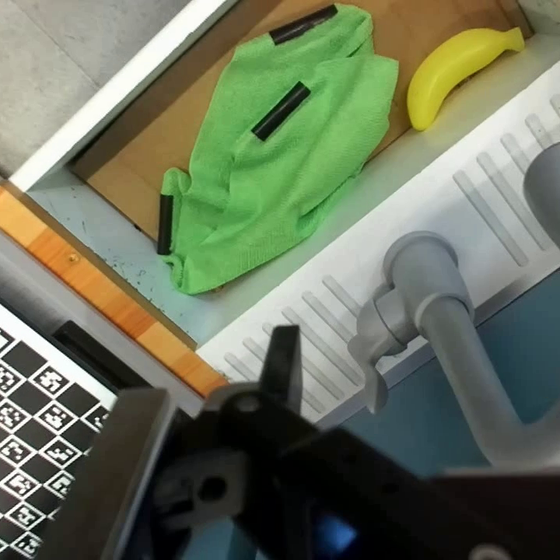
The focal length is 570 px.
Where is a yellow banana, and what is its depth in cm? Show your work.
Location: (463, 55)
Edge pixels: (407, 107), (499, 32)
Span in the image = √((499 − 407)² + (107 − 32)²) = 119 px
Real span ≈ 8.3 cm
Distance from the camera = focal length × real span / span in the image = 570 × 8.3 / 119 = 39.8 cm
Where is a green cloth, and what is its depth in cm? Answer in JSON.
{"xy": [256, 193], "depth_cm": 42.5}
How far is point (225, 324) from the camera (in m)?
0.405
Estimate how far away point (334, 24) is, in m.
0.399
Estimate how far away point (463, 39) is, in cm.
41.3
